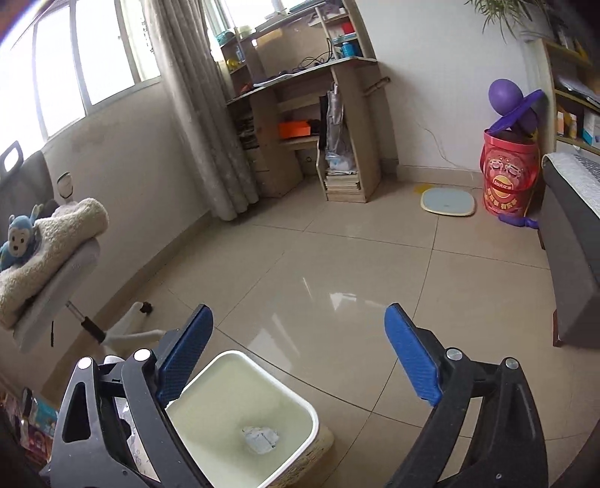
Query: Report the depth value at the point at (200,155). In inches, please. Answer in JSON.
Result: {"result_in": 43.1}
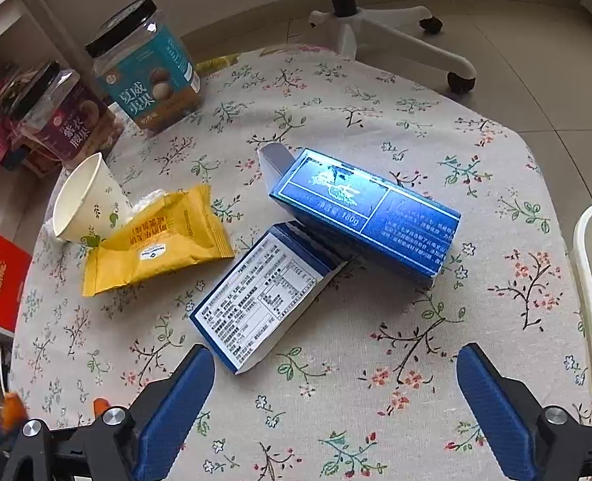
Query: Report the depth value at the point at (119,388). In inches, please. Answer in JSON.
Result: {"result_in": 9.2}
